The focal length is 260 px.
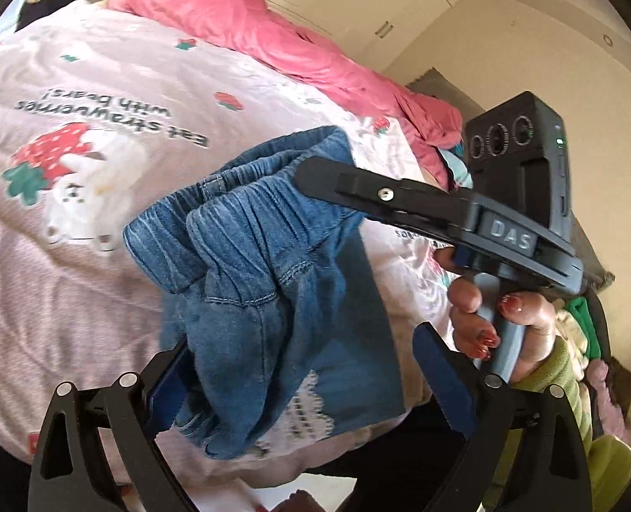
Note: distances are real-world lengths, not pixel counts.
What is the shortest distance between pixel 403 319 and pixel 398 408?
0.120 metres

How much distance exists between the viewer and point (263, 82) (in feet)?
1.574

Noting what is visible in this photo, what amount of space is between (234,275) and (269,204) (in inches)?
1.39

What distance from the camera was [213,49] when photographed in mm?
418

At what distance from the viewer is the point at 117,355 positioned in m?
0.113

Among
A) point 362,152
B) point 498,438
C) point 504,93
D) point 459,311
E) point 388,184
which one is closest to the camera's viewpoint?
point 498,438

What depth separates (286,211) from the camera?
0.377 feet

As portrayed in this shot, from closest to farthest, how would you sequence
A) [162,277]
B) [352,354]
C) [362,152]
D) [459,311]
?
[162,277]
[459,311]
[352,354]
[362,152]

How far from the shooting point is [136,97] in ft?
0.717

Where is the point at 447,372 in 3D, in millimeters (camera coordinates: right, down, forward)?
(47, 42, 78)

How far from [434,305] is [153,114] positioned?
1.532ft

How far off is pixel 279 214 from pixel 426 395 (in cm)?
30.6

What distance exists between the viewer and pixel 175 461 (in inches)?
4.20

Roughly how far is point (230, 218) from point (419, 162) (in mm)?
1202

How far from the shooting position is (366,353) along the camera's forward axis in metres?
0.221

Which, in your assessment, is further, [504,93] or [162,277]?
[504,93]

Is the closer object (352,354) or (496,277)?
(496,277)

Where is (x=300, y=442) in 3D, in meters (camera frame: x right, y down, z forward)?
(-0.010, 0.126, 0.143)

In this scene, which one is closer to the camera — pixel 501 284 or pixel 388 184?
pixel 388 184

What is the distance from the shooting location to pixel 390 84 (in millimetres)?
1038

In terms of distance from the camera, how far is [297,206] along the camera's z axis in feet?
0.380

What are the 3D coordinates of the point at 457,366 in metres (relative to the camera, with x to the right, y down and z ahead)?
(0.050, 0.039, 0.076)

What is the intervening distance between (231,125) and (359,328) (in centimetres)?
30.3
